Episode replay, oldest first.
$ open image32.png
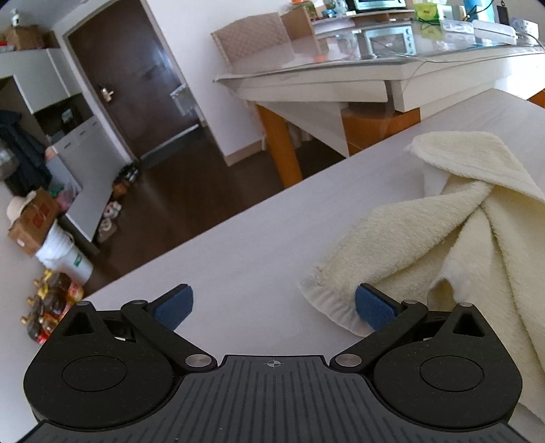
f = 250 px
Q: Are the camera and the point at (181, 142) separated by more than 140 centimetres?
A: Yes.
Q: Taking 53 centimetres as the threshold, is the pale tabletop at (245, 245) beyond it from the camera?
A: No.
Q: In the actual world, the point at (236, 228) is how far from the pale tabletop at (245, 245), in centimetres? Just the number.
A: 2.8
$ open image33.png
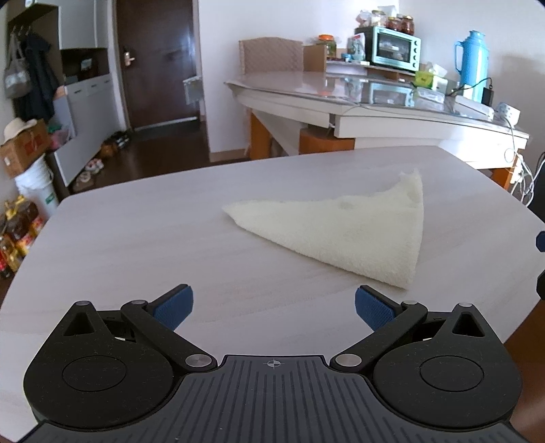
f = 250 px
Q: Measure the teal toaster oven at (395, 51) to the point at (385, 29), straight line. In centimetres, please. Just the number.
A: 20.1
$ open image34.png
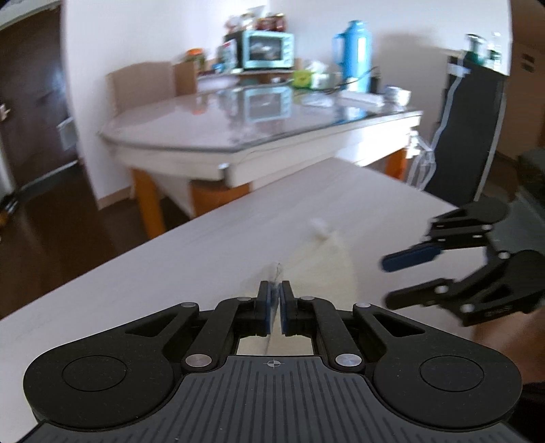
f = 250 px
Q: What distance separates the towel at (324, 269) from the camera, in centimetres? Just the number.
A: 28.6
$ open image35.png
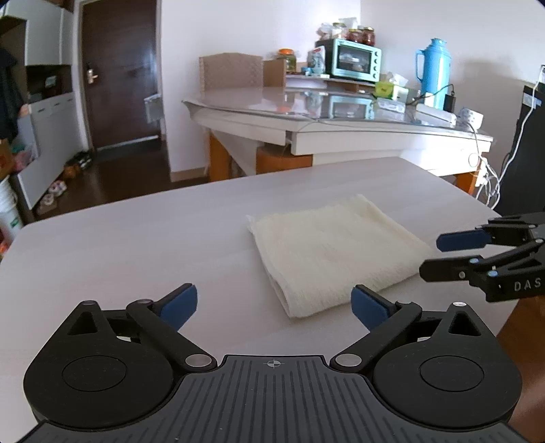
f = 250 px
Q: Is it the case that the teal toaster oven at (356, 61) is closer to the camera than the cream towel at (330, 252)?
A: No.
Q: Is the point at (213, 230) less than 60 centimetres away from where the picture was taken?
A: Yes.
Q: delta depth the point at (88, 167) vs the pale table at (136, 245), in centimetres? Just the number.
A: 196.9
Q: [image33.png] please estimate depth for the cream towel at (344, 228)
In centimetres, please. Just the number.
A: 23.8
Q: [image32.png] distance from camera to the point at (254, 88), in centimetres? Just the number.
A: 37.2
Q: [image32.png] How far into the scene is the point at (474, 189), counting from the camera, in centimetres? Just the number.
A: 12.2
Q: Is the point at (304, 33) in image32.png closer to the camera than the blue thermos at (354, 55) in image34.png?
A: No.
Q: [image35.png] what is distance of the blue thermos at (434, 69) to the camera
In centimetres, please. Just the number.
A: 74.1
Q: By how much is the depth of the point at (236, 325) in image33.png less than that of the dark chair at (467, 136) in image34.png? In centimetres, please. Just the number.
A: 64.1
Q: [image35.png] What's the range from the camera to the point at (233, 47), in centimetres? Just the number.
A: 144.8
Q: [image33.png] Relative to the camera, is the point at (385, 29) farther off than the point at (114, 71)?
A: No.
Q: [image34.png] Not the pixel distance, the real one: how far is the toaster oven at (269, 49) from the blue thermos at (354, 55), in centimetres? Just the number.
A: 97.8
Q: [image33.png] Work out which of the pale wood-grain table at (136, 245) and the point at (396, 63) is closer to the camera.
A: pale wood-grain table at (136, 245)
